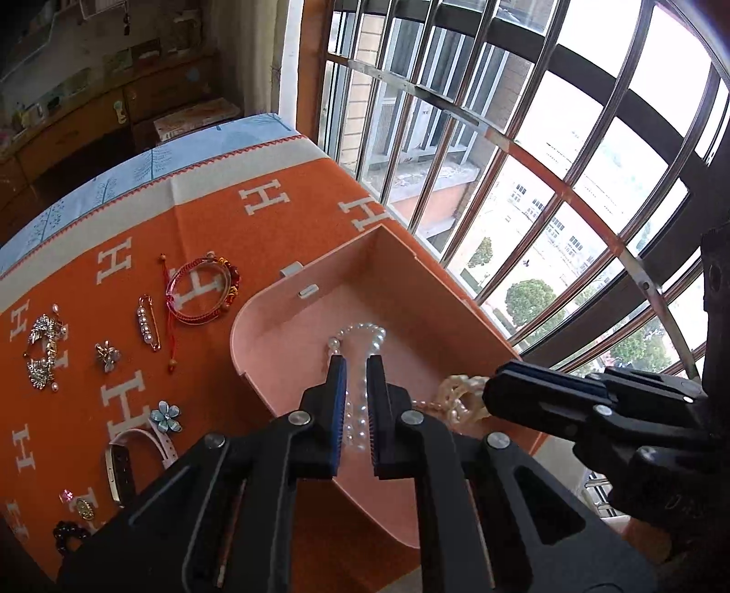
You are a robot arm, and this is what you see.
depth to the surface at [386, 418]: 0.082 m
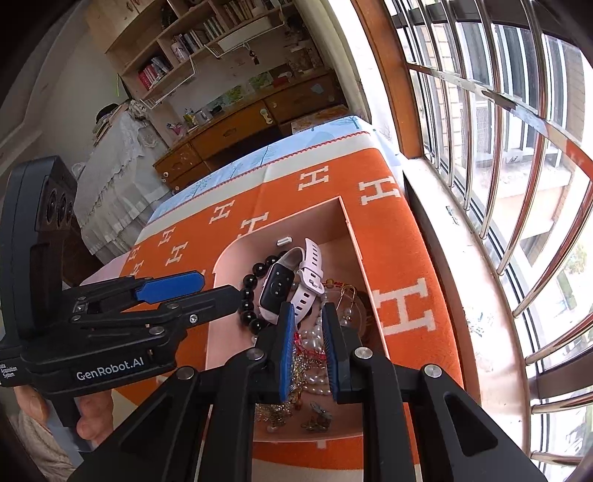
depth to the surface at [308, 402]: 0.140 m
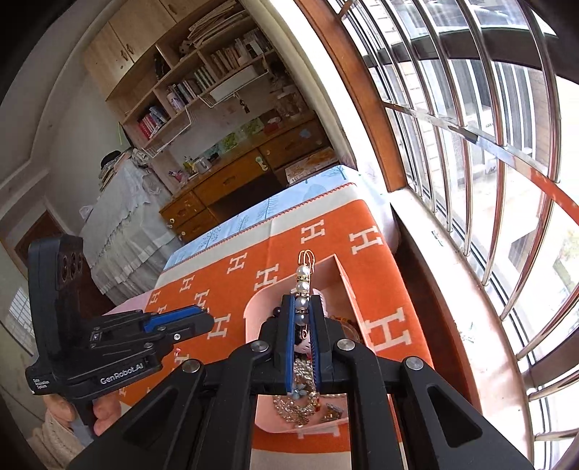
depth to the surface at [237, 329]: 0.319 m
